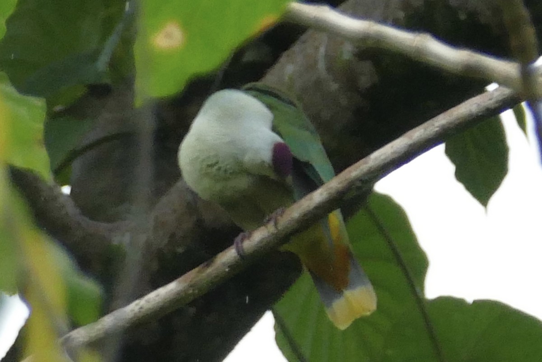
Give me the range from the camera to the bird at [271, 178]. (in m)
~0.796 meters.
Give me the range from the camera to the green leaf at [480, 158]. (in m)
~0.929 meters.
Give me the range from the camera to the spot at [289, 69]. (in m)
~0.831 meters.
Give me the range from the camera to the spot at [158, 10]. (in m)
~0.403 meters.
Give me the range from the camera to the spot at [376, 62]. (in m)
~0.767 meters.
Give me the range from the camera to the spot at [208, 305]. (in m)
~0.807 meters.
